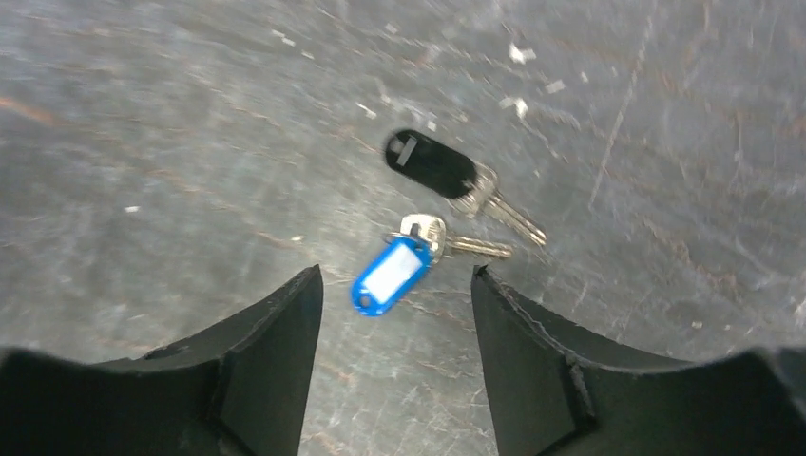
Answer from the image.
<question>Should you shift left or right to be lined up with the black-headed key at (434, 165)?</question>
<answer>right</answer>
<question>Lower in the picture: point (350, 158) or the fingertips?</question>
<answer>the fingertips</answer>
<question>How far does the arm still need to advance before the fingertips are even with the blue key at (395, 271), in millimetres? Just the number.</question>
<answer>27</answer>
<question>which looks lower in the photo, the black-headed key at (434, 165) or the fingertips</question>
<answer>the fingertips</answer>
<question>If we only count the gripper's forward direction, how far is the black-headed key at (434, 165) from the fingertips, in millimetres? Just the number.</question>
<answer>66</answer>
